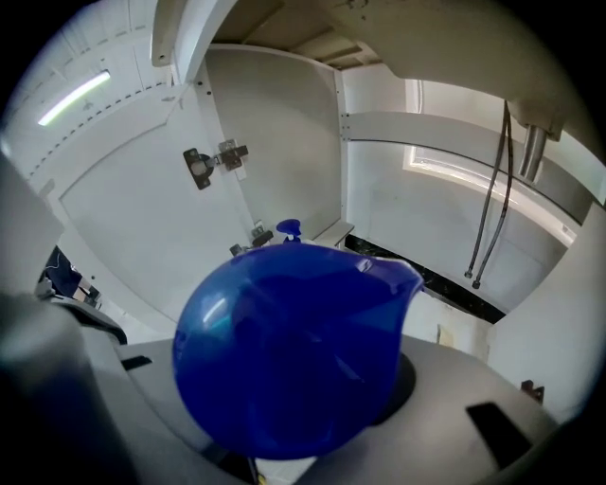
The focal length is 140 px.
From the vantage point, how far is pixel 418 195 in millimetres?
374

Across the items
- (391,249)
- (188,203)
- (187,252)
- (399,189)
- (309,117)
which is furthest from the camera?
(391,249)

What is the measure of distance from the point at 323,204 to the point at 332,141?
201mm

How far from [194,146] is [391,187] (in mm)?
539

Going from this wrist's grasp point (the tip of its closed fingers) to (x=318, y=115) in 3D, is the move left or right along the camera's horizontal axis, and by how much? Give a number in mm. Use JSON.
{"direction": "right", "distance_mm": 51}

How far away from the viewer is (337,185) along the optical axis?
0.477 m

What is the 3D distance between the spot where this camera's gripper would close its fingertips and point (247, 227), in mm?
229

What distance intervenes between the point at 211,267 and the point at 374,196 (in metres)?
0.558

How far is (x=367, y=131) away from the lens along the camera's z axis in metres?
0.345

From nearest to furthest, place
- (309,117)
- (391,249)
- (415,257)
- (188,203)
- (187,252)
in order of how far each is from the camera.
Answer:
(188,203) < (187,252) < (309,117) < (415,257) < (391,249)

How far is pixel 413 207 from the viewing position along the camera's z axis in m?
0.407

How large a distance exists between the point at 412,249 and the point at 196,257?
672mm

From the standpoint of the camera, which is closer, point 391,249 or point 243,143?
point 243,143

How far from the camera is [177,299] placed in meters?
0.221

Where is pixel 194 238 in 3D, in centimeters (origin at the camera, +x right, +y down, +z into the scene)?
(-18.3, -1.4, 21.1)

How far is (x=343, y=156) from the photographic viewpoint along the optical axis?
0.438 meters

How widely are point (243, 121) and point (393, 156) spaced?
0.429 m

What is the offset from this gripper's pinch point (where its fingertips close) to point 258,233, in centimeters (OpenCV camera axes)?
(-9.4, -8.2, 21.3)

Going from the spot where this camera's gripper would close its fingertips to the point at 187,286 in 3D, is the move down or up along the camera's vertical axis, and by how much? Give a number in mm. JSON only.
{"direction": "down", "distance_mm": 25}

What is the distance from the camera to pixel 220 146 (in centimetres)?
17.9

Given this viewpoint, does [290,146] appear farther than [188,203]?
Yes

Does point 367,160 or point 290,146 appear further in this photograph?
point 367,160

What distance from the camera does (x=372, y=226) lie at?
569 millimetres

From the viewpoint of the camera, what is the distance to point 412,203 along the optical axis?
1.319 feet

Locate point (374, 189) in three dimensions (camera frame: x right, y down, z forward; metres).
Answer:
(0.266, -0.208, 0.476)

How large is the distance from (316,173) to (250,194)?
212 millimetres

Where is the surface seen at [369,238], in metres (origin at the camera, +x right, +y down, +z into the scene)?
(0.304, -0.036, 0.610)
